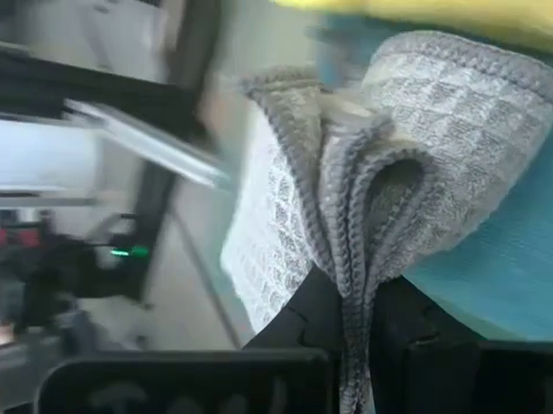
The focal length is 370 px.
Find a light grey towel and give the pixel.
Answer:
(398, 151)

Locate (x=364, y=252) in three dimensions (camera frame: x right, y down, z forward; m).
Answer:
(0.020, 0.010, 0.084)

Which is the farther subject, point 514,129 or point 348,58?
point 348,58

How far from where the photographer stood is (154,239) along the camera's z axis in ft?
1.56

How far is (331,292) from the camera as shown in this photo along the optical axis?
3.19 inches

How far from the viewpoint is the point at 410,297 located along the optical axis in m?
0.08

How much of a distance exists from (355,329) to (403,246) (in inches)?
0.90

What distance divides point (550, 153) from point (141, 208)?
1.400 ft

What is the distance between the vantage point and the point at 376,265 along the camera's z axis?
8.3 centimetres

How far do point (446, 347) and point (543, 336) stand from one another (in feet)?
0.39

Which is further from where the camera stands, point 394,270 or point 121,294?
point 121,294

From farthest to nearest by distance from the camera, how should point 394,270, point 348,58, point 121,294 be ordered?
1. point 121,294
2. point 348,58
3. point 394,270

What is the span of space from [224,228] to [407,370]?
28.9cm

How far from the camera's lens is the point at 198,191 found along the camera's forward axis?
0.39 meters

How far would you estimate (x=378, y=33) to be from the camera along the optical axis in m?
0.20

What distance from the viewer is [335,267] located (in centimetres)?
8.3

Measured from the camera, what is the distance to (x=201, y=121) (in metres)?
0.37

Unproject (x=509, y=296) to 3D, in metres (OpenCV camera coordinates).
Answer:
(0.098, 0.037, 0.148)
